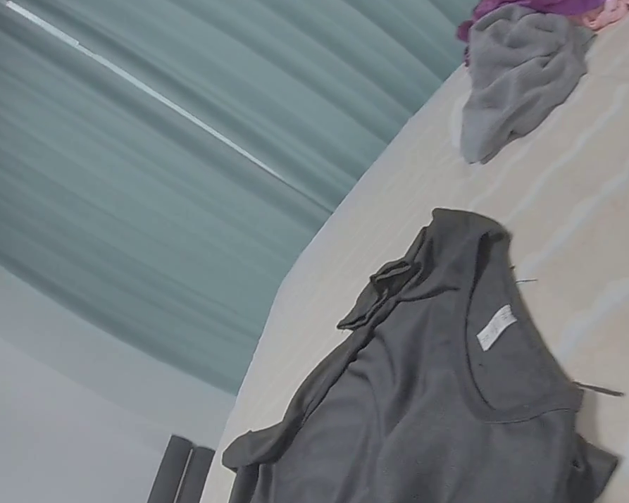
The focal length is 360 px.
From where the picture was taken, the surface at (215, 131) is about 1.78 m away.
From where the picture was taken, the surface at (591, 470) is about 0.10 m away.
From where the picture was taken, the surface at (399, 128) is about 1.61 m away.
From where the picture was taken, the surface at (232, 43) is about 1.58 m away.
